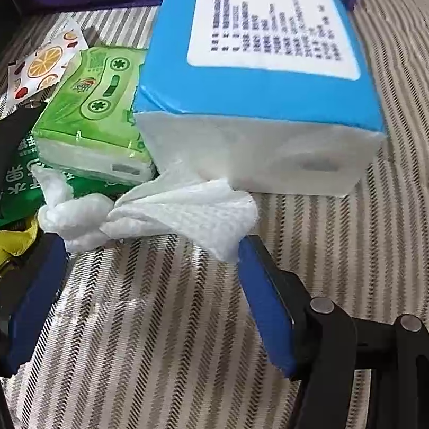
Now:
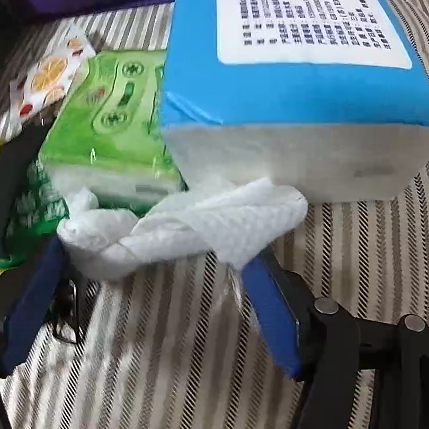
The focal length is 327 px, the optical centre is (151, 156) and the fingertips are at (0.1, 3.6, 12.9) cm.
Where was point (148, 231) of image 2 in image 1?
[121, 218]
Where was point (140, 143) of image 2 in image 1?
[120, 128]
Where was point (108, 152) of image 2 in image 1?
[92, 134]
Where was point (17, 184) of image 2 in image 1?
[9, 157]
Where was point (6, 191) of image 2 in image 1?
out of view
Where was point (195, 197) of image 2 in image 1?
[163, 184]
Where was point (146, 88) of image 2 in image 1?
[129, 81]
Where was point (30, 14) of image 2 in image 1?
[32, 6]
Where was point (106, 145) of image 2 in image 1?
[90, 128]
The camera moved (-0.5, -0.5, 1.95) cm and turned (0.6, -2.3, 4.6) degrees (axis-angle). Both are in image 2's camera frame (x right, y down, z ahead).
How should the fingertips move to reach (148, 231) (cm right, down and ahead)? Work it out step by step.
Same point in image 1: (121, 218)
Lens distortion: small
Corrected for the turn = (121, 218) rotated by (-0.6, 2.3, -4.6) degrees = (139, 223)
Parallax in x = 139 - 148 = -9 px, too small to triangulate
Estimated depth: about 11.1 cm
Right of the camera = (x - centre x) * depth / focal length = (148 - 151) * 11.1 / 327 = -0.1 cm
Down from the camera = (y - centre y) * depth / focal length = (231 - 156) * 11.1 / 327 = 2.5 cm
Offset = (right, down, depth) - fingertips = (-0.1, 2.5, 11.1) - (0.1, 3.6, 12.9) = (-0.2, -1.1, -1.8) cm
Would the fingertips close on that exact spot? maybe
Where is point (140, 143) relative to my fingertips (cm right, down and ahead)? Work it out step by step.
Same point in image 1: (120, 128)
Lens distortion: small
Corrected for the turn = (120, 128) rotated by (-0.6, 2.3, -4.6) degrees = (131, 134)
Parallax in x = 131 - 140 = -9 px, too small to triangulate
Estimated depth: about 11.3 cm
Right of the camera = (x - centre x) * depth / focal length = (140 - 151) * 11.3 / 327 = -0.4 cm
Down from the camera = (y - centre y) * depth / focal length = (143 - 156) * 11.3 / 327 = -0.4 cm
Offset = (right, down, depth) - fingertips = (-0.4, -0.4, 11.3) - (0.1, 3.6, 12.9) = (-0.5, -4.0, -1.6) cm
Would the fingertips close on that exact spot? no
